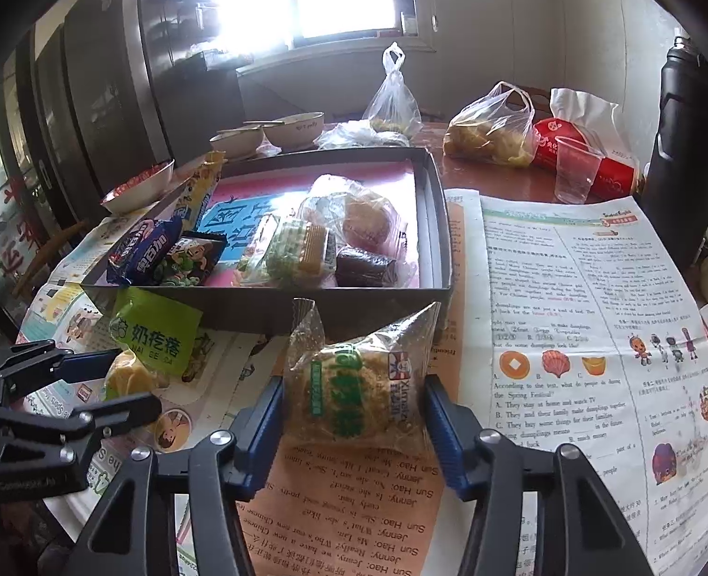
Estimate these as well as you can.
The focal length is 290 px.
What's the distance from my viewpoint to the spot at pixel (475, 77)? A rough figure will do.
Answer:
92 centimeters
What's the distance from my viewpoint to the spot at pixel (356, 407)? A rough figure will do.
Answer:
9 centimeters
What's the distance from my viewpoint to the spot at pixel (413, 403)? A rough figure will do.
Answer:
10 centimeters
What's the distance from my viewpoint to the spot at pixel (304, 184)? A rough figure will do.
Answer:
30 centimeters
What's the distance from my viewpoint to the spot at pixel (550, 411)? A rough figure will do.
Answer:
11 centimeters
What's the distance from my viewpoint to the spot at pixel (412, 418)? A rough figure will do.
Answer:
10 centimeters
